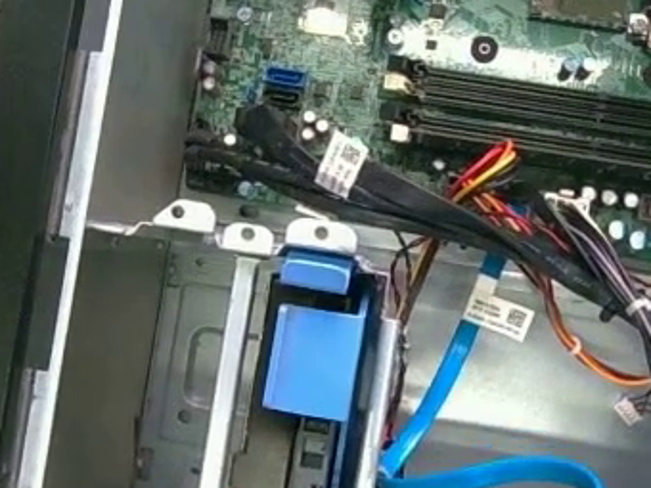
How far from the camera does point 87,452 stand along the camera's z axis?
267 millimetres

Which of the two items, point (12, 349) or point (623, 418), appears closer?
point (12, 349)

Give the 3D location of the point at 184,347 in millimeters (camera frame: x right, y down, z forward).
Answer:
(-63, 47, 346)

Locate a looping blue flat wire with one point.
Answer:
(527, 467)

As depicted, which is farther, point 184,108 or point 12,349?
point 184,108

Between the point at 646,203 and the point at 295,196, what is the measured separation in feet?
0.494

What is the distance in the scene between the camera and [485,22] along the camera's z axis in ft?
1.070

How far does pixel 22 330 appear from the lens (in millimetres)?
178

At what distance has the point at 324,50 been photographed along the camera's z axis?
0.331 meters

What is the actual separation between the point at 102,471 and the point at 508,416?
0.172 metres

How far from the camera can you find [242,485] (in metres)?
0.193

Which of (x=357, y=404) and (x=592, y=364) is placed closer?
(x=357, y=404)

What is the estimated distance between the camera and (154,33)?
10.10 inches

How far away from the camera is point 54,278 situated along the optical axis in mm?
181

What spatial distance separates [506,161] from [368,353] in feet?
0.328

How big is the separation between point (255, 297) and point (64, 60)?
0.073 m

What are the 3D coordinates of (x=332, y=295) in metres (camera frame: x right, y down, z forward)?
(0.002, 0.013, 0.192)

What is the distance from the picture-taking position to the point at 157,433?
345 mm
